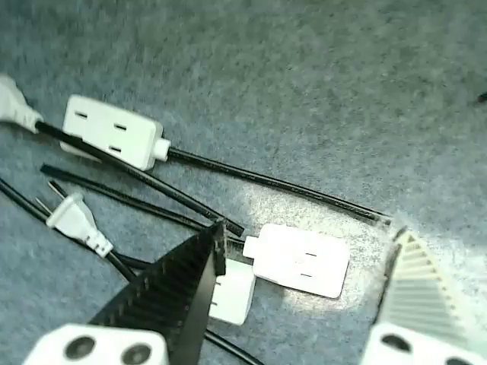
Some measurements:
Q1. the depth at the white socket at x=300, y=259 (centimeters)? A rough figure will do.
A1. 20 cm.

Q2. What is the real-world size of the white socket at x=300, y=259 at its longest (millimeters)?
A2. 62 mm.

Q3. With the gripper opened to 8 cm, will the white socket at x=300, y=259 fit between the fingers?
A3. Yes.

